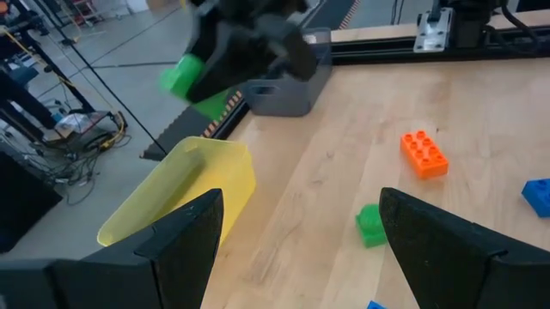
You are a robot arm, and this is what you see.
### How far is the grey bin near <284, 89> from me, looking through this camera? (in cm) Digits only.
46.3

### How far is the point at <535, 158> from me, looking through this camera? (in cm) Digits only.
31.5

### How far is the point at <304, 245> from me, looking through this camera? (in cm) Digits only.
31.6

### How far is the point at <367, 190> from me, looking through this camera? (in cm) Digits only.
34.7

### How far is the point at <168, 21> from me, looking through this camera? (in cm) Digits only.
469.7

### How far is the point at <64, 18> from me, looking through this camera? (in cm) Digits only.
476.7

